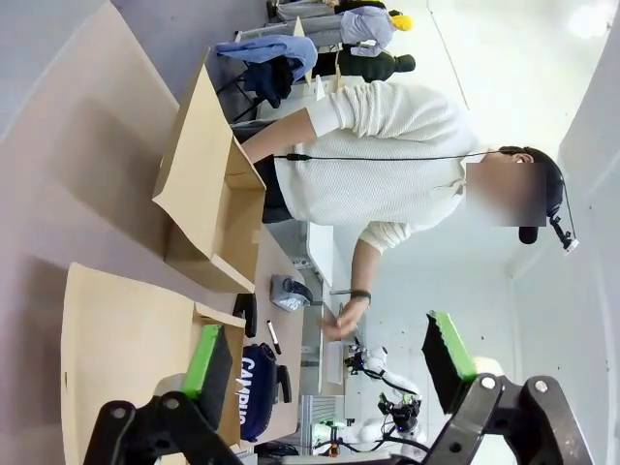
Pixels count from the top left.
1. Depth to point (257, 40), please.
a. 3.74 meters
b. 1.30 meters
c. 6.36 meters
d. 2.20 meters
d. 2.20 meters
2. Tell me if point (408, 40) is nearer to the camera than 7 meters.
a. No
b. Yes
b. Yes
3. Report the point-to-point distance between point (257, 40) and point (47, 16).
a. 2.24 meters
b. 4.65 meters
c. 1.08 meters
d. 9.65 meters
a. 2.24 meters
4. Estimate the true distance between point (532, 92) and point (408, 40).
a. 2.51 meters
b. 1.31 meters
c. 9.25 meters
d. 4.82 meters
b. 1.31 meters
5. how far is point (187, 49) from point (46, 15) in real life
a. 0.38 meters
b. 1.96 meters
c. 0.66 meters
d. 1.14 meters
b. 1.96 meters
